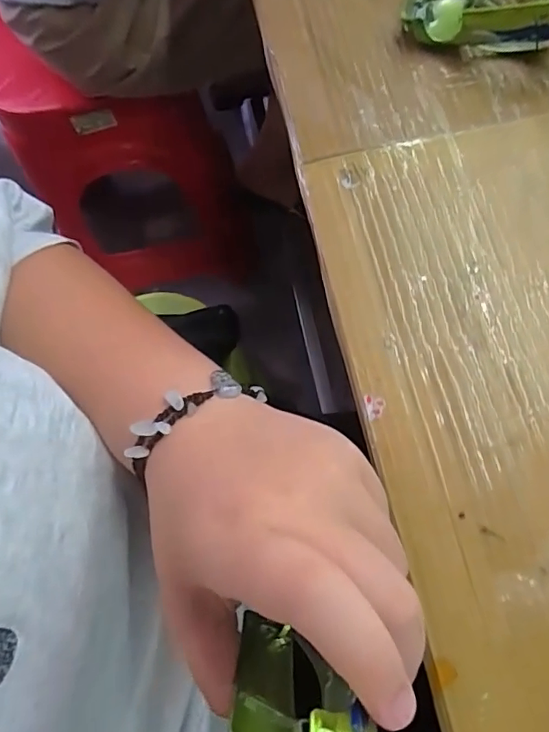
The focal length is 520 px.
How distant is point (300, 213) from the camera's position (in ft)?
3.268

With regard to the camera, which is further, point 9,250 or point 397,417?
point 9,250

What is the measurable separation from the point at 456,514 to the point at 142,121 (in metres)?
0.792

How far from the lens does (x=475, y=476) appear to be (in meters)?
0.225

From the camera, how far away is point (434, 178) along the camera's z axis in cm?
28.6

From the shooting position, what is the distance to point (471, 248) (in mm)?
269

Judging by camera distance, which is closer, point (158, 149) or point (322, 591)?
point (322, 591)

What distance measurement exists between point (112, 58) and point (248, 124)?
59.1 centimetres

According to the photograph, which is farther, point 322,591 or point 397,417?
point 397,417

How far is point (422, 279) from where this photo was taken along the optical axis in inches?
10.42

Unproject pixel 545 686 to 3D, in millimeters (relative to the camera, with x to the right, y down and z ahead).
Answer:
(110, 130, 196)

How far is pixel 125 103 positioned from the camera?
802 millimetres

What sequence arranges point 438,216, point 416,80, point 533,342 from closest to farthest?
point 533,342
point 438,216
point 416,80

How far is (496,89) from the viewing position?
11.96 inches

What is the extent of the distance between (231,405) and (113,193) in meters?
0.926

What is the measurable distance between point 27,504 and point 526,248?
267mm

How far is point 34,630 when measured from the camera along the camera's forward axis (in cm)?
21.2

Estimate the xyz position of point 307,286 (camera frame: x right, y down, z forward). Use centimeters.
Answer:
(7.3, -16.3, 106.2)

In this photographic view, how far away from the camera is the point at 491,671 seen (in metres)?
0.202

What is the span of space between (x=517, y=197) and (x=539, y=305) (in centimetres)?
6.8

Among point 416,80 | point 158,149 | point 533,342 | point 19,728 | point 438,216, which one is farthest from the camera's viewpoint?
point 158,149

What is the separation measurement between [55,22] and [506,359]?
0.691 m

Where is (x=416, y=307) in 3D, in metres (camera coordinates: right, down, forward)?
(0.074, -0.030, 0.260)
